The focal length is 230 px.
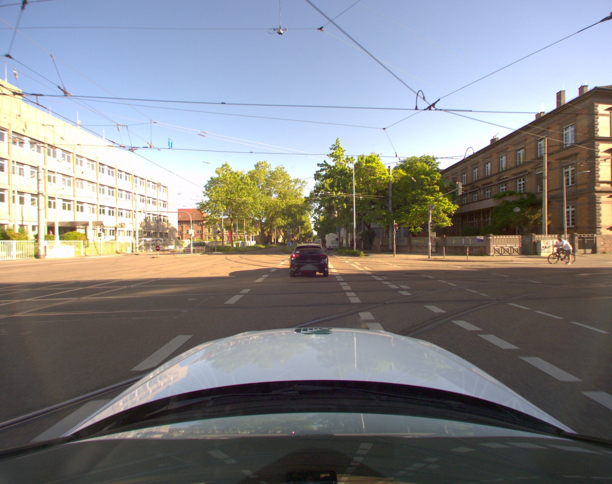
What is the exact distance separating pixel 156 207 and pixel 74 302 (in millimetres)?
74431

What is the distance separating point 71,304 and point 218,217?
38.4 meters

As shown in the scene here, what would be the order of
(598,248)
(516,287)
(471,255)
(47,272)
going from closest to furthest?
(516,287) < (47,272) < (471,255) < (598,248)

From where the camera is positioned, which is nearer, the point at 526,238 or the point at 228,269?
the point at 228,269

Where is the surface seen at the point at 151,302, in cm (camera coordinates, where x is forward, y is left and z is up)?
(618, 429, -166)

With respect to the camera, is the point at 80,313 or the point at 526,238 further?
the point at 526,238

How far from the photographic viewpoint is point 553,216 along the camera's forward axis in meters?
25.8

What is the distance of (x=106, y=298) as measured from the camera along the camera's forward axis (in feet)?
22.4

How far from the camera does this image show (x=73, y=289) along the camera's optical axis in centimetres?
842

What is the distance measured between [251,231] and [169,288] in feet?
154

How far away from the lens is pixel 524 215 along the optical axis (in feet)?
77.8

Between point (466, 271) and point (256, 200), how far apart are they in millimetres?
35956

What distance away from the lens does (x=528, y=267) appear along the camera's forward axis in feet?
40.0

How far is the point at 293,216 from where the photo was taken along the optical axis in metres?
59.5

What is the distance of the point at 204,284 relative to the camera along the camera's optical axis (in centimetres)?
871

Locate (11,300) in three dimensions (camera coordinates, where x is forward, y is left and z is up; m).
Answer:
(6.90, 9.00, -1.77)

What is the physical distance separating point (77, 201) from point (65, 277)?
49.1 m

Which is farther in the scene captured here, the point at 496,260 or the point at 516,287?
the point at 496,260

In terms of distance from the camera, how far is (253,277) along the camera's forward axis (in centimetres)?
1021

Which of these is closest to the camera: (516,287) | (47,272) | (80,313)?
(80,313)

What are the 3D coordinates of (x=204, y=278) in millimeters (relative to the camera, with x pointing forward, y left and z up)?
(10043, 4656, -1652)

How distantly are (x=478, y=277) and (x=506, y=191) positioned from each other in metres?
26.7

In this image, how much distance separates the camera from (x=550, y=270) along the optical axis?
10.9m
